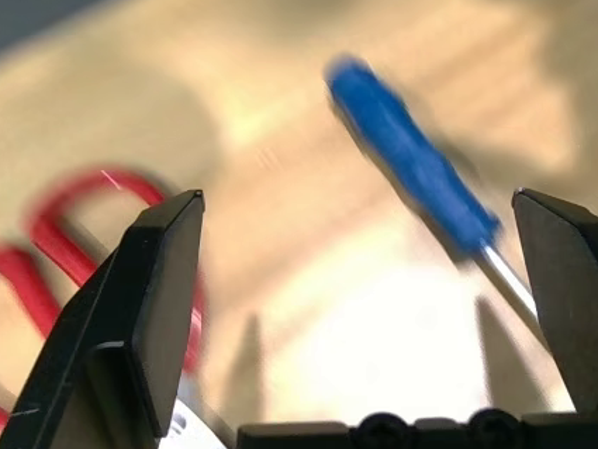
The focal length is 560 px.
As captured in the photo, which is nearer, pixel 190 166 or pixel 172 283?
pixel 172 283

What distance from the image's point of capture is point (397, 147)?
19.1 centimetres

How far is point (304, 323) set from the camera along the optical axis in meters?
0.19

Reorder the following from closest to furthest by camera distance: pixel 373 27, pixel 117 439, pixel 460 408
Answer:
pixel 117 439
pixel 460 408
pixel 373 27

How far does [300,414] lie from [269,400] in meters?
0.01

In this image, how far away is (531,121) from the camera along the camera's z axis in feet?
0.66

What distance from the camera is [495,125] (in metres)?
0.20

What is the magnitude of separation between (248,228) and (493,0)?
140mm

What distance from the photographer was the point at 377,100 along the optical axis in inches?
7.73

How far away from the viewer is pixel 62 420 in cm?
7.3

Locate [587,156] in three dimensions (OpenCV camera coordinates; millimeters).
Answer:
(105, -24, 191)

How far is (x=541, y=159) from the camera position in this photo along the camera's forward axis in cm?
19.4

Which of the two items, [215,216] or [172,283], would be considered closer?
[172,283]

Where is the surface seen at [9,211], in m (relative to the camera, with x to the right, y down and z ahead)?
(-0.109, -0.005, 0.216)

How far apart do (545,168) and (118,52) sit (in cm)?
17.9

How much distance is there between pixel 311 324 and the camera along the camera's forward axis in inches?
7.33

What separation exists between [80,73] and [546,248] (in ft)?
0.66

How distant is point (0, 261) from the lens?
0.20 metres

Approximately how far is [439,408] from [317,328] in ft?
0.15

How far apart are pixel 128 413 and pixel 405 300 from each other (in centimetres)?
11.3

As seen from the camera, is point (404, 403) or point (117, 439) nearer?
point (117, 439)

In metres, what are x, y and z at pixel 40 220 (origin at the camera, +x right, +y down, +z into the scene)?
(-0.094, -0.002, 0.207)

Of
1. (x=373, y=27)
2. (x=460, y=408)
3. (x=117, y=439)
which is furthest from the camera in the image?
(x=373, y=27)
